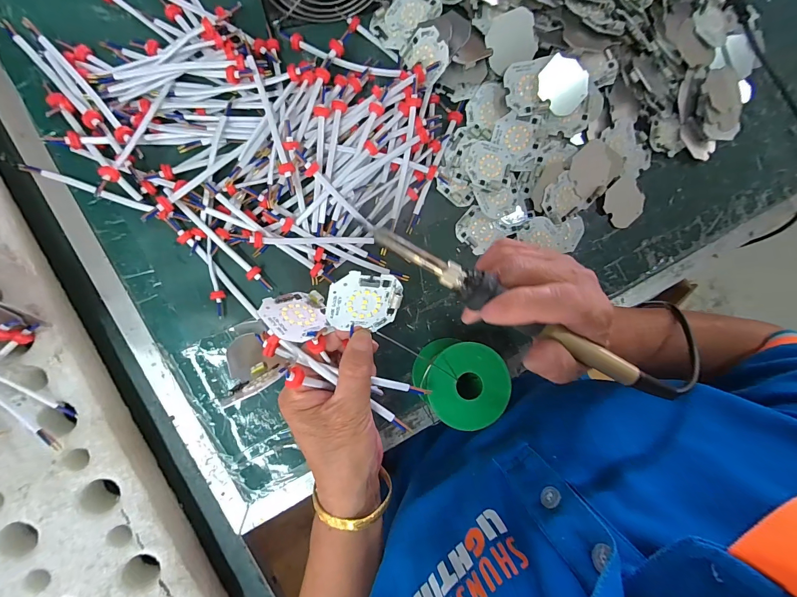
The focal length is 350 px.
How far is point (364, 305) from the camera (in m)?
0.228
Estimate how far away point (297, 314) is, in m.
0.235
